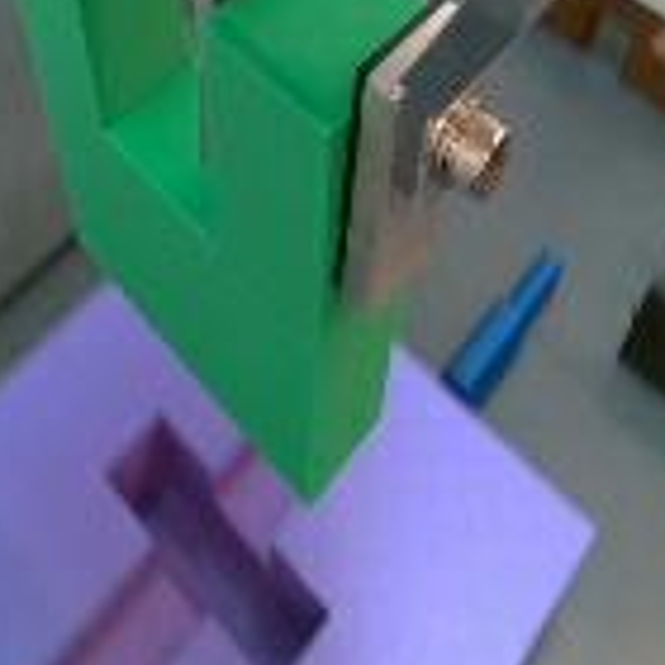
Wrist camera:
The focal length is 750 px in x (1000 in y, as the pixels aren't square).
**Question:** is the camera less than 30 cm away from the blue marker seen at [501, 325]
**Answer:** No

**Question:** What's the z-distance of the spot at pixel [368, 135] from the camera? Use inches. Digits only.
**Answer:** 4.7

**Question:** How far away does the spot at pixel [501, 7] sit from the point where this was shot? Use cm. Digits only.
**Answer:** 10.7

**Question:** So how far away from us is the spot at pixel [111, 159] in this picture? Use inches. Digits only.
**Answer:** 7.1

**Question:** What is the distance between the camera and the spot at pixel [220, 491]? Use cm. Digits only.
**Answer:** 33.4

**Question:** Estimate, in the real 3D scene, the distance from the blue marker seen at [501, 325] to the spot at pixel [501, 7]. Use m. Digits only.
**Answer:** 0.317

